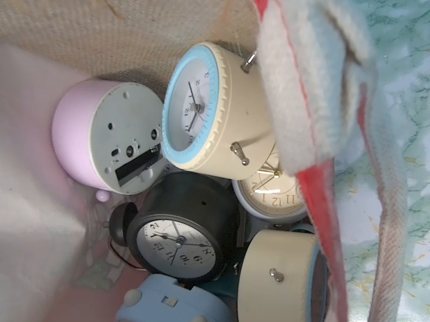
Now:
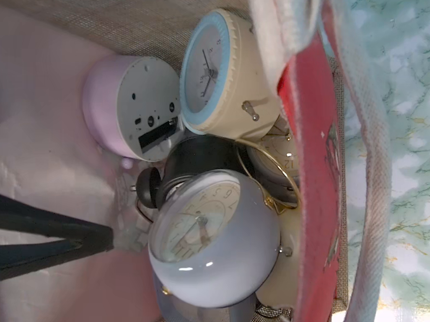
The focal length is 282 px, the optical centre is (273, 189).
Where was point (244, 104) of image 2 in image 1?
[233, 145]
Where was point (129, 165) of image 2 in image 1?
[104, 197]
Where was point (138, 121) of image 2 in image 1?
[114, 152]
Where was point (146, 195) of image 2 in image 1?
[119, 234]
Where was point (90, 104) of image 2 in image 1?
[62, 134]
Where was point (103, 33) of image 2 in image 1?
[80, 58]
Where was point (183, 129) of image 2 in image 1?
[166, 160]
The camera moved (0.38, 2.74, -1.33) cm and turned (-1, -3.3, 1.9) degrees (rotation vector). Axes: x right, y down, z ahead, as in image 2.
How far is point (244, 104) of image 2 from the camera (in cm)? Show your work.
Match in image 1: (233, 145)
Lens distortion: small, but non-square pixels can throw off triangulation
Depth ≈ 20.2 cm
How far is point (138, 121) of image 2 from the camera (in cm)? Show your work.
Match in image 1: (114, 152)
Lens distortion: small, but non-square pixels can throw off triangulation
Depth ≈ 23.7 cm
